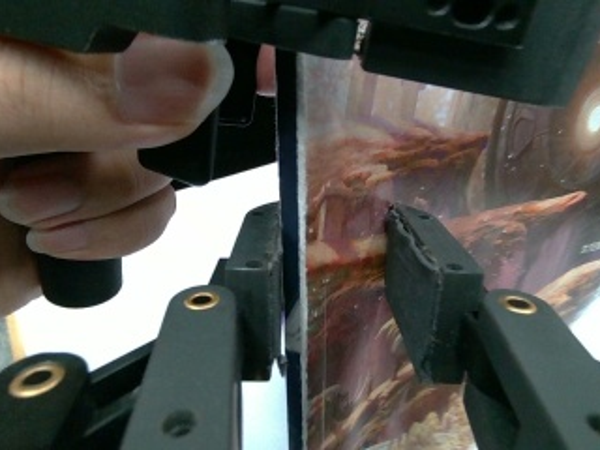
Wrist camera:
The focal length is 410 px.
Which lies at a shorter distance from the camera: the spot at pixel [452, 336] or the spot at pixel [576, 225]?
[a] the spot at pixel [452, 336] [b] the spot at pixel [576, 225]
a
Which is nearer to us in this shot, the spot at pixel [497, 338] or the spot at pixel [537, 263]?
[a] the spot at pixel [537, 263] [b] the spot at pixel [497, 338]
b
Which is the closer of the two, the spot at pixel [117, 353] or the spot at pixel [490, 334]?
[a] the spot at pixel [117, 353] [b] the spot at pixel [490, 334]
b
